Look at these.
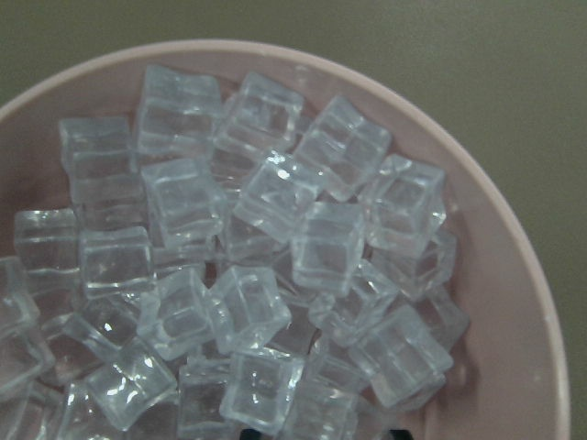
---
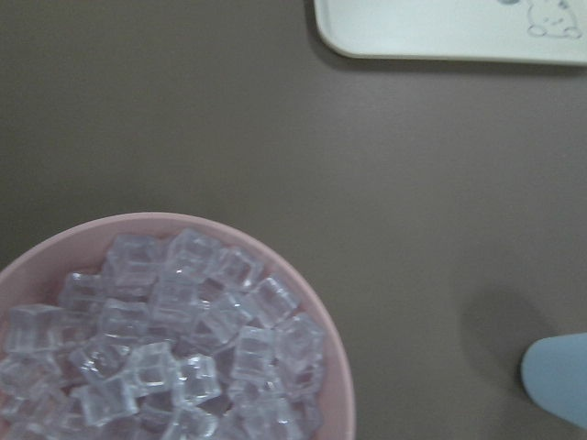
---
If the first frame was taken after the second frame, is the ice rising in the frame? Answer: yes
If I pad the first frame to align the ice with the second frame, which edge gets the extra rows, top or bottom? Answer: top
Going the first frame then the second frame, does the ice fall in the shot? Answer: yes
